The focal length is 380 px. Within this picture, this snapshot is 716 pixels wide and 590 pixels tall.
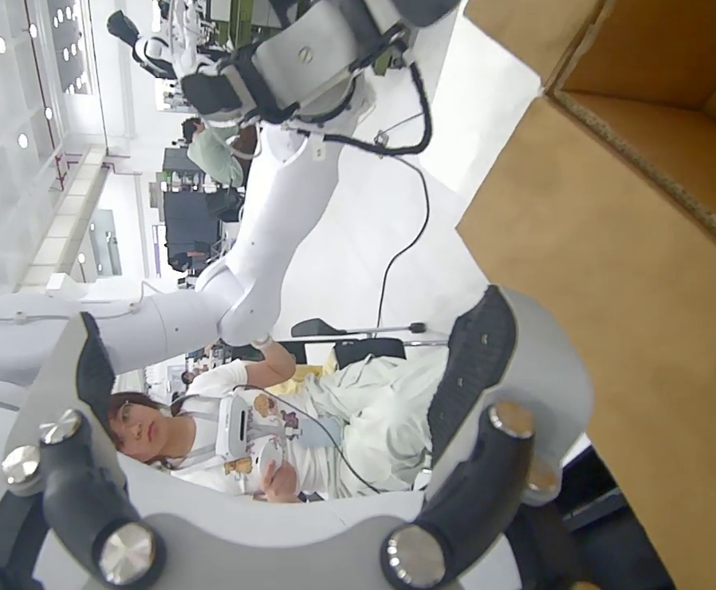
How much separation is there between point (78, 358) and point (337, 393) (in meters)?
1.010

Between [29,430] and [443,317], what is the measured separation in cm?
159.3

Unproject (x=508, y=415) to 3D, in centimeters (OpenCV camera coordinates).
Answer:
(2.8, 2.3, 7.8)

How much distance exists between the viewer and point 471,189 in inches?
22.31

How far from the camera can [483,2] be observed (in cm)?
30.3

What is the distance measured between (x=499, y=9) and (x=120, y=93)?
21.437 ft

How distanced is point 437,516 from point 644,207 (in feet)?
0.718

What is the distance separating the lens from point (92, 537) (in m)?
0.053

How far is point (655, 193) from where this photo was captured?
0.692 ft

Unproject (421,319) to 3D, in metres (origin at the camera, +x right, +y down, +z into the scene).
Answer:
(0.261, 0.106, 1.742)

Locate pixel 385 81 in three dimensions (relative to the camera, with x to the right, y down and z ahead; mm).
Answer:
(130, -1061, 1905)

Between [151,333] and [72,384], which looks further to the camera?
[151,333]

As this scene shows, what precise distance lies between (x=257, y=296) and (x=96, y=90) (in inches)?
257.22

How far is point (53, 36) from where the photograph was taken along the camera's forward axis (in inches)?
176.14

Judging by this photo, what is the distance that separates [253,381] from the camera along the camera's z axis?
1.051 meters

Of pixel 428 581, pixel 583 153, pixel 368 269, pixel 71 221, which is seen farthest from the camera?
pixel 71 221

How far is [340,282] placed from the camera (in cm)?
248.3

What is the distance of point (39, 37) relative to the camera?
4417 mm

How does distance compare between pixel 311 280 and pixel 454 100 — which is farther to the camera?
pixel 311 280

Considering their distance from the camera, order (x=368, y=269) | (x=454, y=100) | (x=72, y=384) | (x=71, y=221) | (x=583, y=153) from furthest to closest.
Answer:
(x=71, y=221), (x=368, y=269), (x=454, y=100), (x=583, y=153), (x=72, y=384)

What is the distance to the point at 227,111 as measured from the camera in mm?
193

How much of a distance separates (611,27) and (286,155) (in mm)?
261

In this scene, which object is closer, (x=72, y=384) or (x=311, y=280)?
(x=72, y=384)
